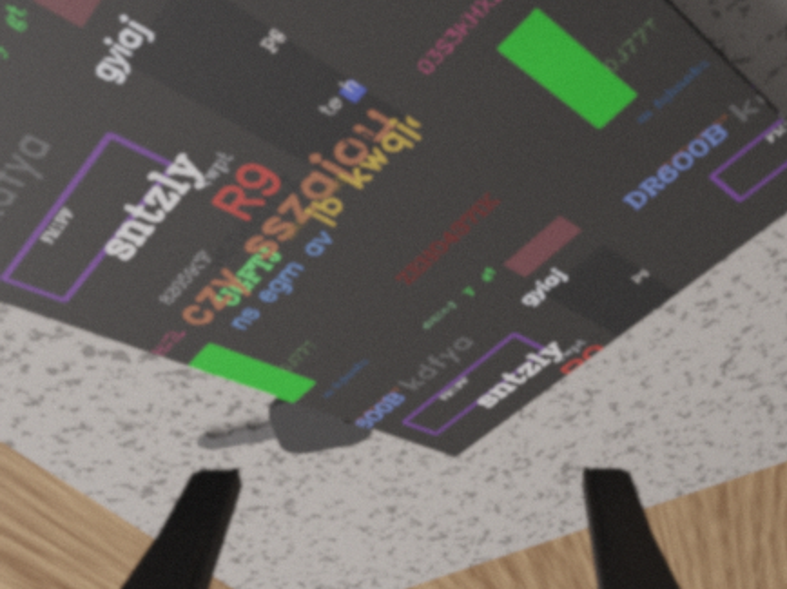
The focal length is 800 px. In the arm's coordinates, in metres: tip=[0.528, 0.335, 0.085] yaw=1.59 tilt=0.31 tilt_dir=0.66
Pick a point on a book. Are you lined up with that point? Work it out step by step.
Book: at (365, 144)
Where the gripper would land: (371, 216)
Error right in the image: about 0.000 m
Error up in the image: about 0.018 m
Image right, in the arm's axes = (cos(yaw), sin(yaw)) = (cos(1.59), sin(1.59)) = (-0.019, 1.000)
Image up, in the arm's axes = (-sin(yaw), cos(yaw)) = (-1.000, -0.019)
Move = error right * image right + error up * image up = 0.000 * (-0.019, 1.000) + 0.018 * (-1.000, -0.019) = (-0.018, 0.000) m
Target = tip + move = (0.528, 0.335) + (-0.018, 0.000) = (0.510, 0.335) m
Length of the move = sqrt((-0.018)^2 + 0.000^2) = 0.018 m
Lined up (within 0.02 m)? 0.018 < 0.02, so yes
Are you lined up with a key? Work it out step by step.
Key: at (291, 430)
Where the gripper would land: (371, 216)
Error right in the image: about -0.030 m
Error up in the image: about -0.084 m
Image right, in the arm's axes = (cos(yaw), sin(yaw)) = (cos(1.59), sin(1.59)) = (-0.019, 1.000)
Image up, in the arm's axes = (-sin(yaw), cos(yaw)) = (-1.000, -0.019)
Move = error right * image right + error up * image up = -0.030 * (-0.019, 1.000) + (-0.084) * (-1.000, -0.019) = (0.085, -0.028) m
Target = tip + move = (0.528, 0.335) + (0.085, -0.028) = (0.613, 0.307) m
Length of the move = sqrt(0.085^2 + (-0.028)^2) = 0.089 m
Lined up (within 0.02 m)? 0.089 >= 0.02, so no
